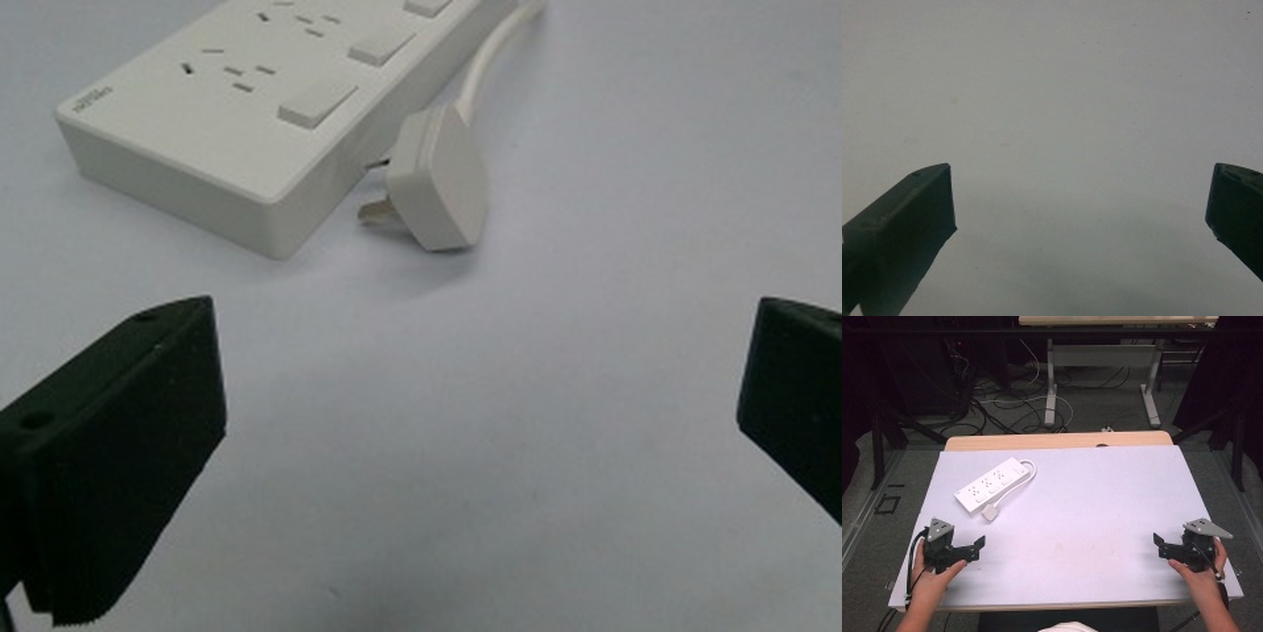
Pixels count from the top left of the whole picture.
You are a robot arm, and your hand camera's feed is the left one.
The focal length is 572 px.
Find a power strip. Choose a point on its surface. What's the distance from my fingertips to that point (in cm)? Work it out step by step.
Where the fingertips would meet: pixel (496, 349), depth ≈ 11.2 cm
Power strip: pixel (243, 106), depth ≈ 18.9 cm
Ahead = object depth - fingertip depth = 18.9 - 11.2 = 7.7 cm
Right of the fingertips ≈ -7.7 cm
Down from the fingertips ≈ -7.6 cm
Straight-line distance = √(ahead² + right² + down²) = √(7.7² + (-7.7)² + (-7.6)²) = 13.3 cm
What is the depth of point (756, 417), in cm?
9.2
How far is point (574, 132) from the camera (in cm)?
23.4
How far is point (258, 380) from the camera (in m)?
0.155
